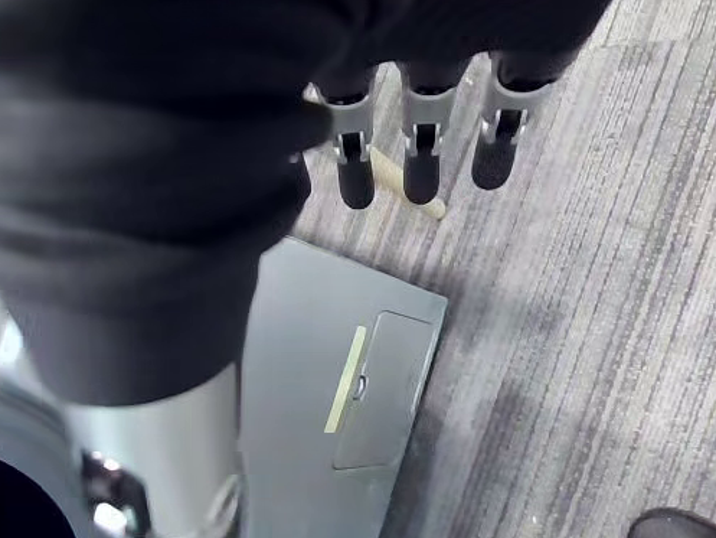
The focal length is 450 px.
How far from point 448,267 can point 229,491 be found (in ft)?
1.499

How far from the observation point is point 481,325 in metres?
0.474

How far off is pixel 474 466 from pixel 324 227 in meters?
0.391

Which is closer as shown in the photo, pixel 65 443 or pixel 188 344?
pixel 188 344

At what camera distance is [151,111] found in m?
0.046

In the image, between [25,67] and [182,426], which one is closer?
[25,67]

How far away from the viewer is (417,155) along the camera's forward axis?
0.577ft

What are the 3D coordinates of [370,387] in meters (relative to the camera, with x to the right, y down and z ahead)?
(0.011, 0.102, 0.393)

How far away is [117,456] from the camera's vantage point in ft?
0.222

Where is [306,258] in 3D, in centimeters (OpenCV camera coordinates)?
(-3.8, -0.7, 32.8)

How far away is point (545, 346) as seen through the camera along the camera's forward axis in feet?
1.415

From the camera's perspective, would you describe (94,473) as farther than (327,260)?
No

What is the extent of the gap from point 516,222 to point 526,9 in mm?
433

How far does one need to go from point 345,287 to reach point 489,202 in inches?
9.44

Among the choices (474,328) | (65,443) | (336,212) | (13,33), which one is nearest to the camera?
(13,33)

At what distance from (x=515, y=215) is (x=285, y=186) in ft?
1.521

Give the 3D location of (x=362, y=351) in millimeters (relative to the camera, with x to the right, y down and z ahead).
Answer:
(3, 68, 378)

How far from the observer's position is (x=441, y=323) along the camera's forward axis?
1.536 ft

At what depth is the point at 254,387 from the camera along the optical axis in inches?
12.12

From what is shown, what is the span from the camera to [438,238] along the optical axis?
1.776 feet

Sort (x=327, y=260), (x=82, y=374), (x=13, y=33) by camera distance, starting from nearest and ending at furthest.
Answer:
1. (x=13, y=33)
2. (x=82, y=374)
3. (x=327, y=260)

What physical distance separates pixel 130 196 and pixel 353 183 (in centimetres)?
13.5

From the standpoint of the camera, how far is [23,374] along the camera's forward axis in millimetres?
220
